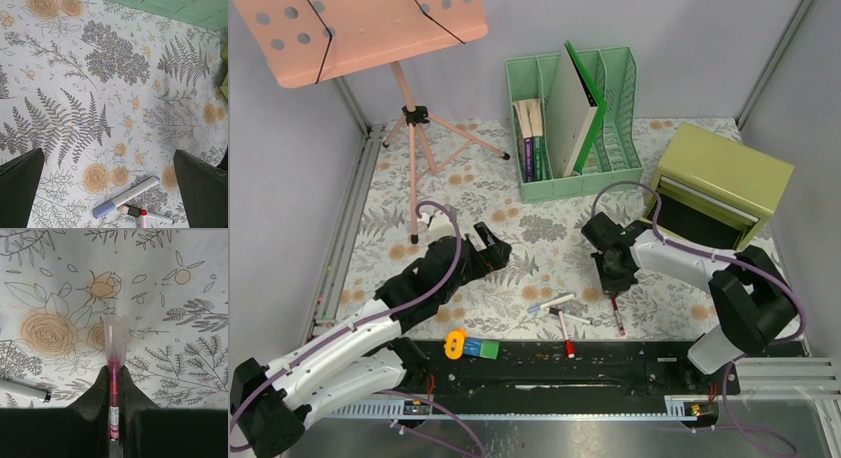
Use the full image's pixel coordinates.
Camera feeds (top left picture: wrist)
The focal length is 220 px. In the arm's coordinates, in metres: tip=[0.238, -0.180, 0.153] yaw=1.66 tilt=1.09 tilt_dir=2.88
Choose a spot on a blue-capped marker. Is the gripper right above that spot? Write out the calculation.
Blue-capped marker: at (126, 197)
Spot straight below the gripper: (42, 153)
Error right in the picture: about 0.118 m
Error up in the picture: about -0.064 m
Picture right, in the arm's axes = (cos(yaw), sin(yaw)) = (cos(1.66), sin(1.66)) = (-0.089, 0.996)
Picture up, in the arm's axes = (-sin(yaw), cos(yaw)) = (-0.996, -0.089)
Move = error right * picture right + error up * picture up = 0.118 * (-0.089, 0.996) + (-0.064) * (-0.996, -0.089) = (0.053, 0.123) m
Goal = tip + move = (0.238, -0.180) + (0.053, 0.123) = (0.291, -0.057) m
Length of the move = sqrt(0.053^2 + 0.123^2) = 0.134 m
Lined up (within 0.02 m)? 0.134 >= 0.02, so no
